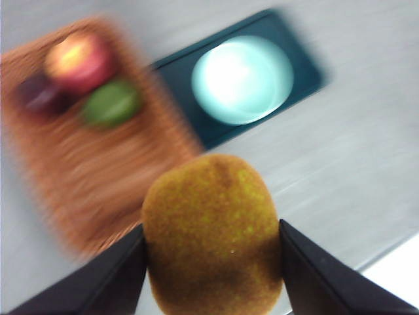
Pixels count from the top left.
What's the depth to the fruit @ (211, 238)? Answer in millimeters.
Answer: It's about 99 millimeters away.
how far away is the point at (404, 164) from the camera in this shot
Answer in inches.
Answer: The depth is 18.2 inches.
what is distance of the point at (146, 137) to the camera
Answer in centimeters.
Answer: That's 43.5 centimeters.
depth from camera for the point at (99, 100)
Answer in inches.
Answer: I'd say 15.3 inches.
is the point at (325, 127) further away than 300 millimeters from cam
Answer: Yes
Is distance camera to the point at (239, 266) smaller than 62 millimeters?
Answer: No
